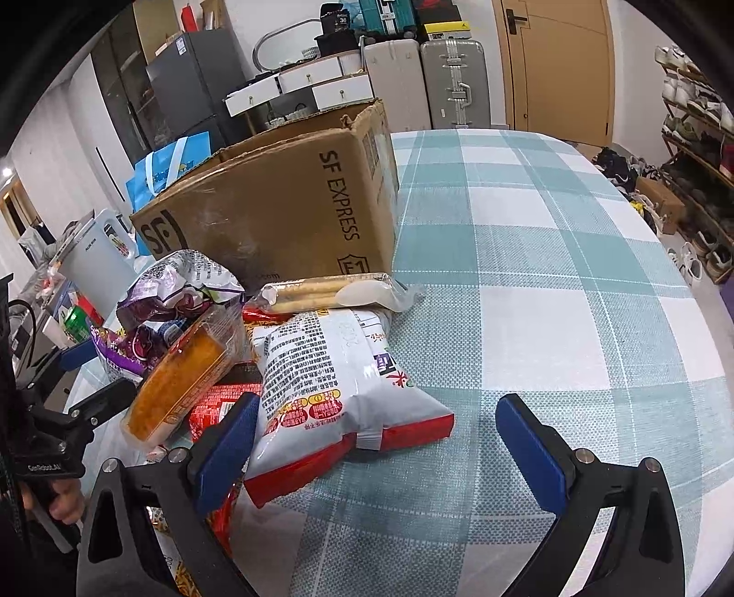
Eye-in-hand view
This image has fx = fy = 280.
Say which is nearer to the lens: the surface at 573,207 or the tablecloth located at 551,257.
That's the tablecloth located at 551,257.
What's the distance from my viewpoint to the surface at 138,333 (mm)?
That's 155 millimeters.
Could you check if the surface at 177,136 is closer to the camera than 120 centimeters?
no
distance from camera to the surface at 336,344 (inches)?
I'd estimate 4.5 inches.
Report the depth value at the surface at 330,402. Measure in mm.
It's roughly 100 millimeters from the lens.
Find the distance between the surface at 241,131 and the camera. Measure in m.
Looks like 1.940 meters.
